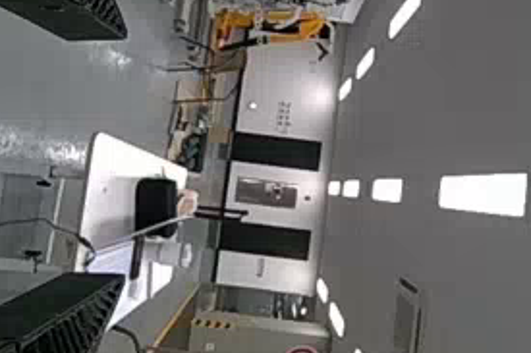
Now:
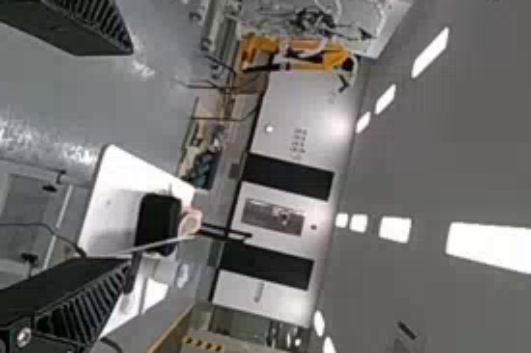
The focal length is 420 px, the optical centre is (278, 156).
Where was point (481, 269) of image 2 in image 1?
[475, 218]
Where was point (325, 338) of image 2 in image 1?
[330, 304]
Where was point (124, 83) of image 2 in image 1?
[102, 74]
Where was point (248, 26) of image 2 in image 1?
[220, 2]
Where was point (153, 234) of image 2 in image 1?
[152, 218]
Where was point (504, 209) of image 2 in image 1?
[492, 157]
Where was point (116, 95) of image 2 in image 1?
[95, 86]
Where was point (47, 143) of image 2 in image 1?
[32, 141]
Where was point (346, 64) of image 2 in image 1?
[323, 32]
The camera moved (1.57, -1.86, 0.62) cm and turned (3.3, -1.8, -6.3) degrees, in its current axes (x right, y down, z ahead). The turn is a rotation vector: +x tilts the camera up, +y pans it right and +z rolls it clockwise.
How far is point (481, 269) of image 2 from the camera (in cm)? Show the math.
Same point in image 1: (475, 218)
Lens distortion: small
Corrected for the turn = (475, 218) rotated by (-3.3, 1.8, 6.3) degrees = (484, 267)
Disparity in x = 484 − 481 = 3 px, too small to triangulate
Estimated depth ≈ 297.6 cm
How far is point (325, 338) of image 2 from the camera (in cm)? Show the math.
Same point in image 1: (330, 304)
Lens distortion: small
Corrected for the turn = (330, 304) rotated by (-3.3, 1.8, 6.3) degrees = (326, 338)
Disparity in x = 326 − 325 = 1 px, too small to triangulate
Estimated depth ≈ 791.1 cm
